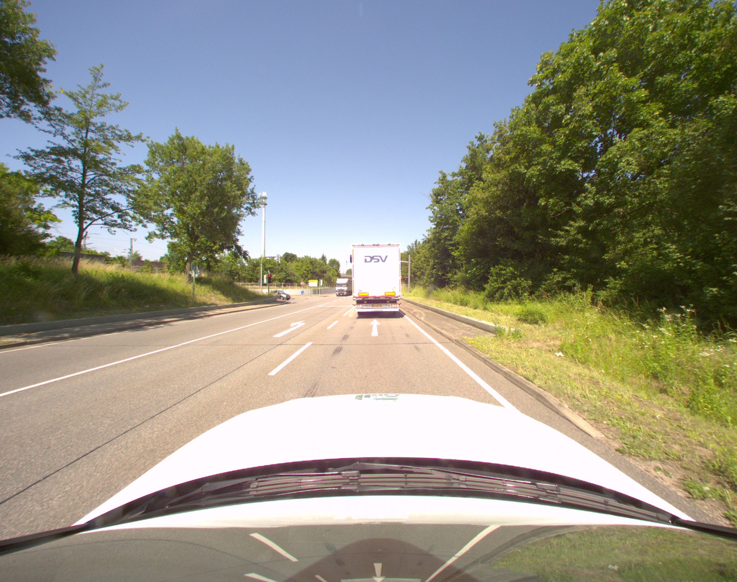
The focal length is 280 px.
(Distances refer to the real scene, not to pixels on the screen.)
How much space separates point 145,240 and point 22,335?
59.0 ft

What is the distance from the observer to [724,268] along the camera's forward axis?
17.2ft

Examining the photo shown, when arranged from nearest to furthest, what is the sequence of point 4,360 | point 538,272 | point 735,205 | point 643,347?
point 735,205 → point 643,347 → point 4,360 → point 538,272

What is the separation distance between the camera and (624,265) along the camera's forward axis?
8.98 m

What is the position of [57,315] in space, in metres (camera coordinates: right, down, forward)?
(-12.95, 1.08, 11.30)

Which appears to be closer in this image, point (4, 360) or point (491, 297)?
point (4, 360)

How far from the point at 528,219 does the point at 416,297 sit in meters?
22.1

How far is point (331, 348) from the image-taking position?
24.1ft

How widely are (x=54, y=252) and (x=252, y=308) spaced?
20.8 metres

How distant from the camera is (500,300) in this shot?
14.0m

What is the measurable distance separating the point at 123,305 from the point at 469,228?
1976 centimetres

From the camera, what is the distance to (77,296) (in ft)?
42.0

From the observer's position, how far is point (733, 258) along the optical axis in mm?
5119

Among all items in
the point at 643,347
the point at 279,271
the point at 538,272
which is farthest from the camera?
the point at 279,271

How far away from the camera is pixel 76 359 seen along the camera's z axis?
6.48 metres

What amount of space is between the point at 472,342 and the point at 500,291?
25.4 feet

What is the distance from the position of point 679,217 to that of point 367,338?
8937mm

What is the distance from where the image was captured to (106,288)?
45.5 feet

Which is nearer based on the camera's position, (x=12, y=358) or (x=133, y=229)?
(x=12, y=358)

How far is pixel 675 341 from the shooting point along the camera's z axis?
18.5 ft

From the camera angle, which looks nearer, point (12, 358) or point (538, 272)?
point (12, 358)

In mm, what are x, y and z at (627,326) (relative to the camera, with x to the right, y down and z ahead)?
(6426, 934, 6978)

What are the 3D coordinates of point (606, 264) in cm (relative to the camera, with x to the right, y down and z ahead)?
(749, -80, 887)
